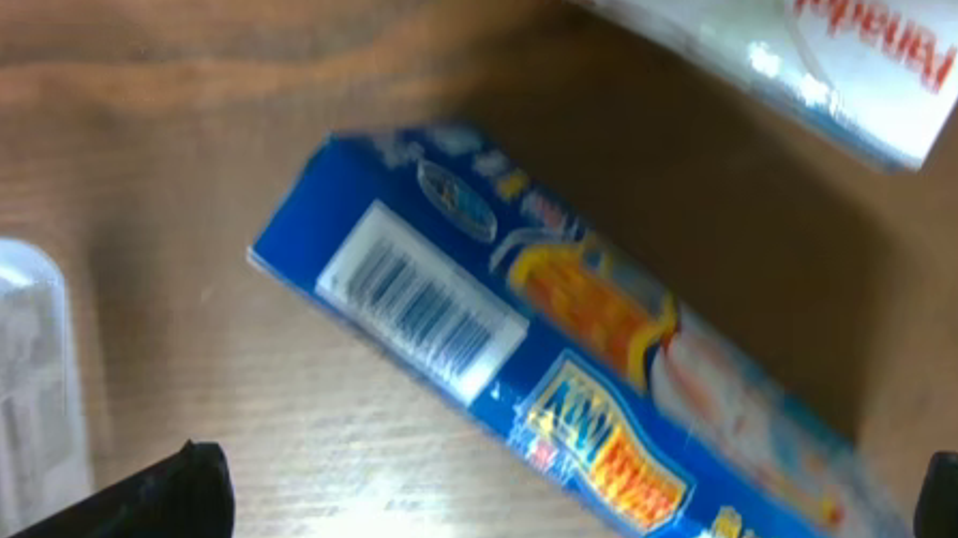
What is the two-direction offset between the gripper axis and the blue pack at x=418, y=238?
Shift 2.6 cm to the left and 2.3 cm up.
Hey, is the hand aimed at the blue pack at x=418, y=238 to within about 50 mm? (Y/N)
Y
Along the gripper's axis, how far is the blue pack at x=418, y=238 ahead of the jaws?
The blue pack at x=418, y=238: 3.8 cm.
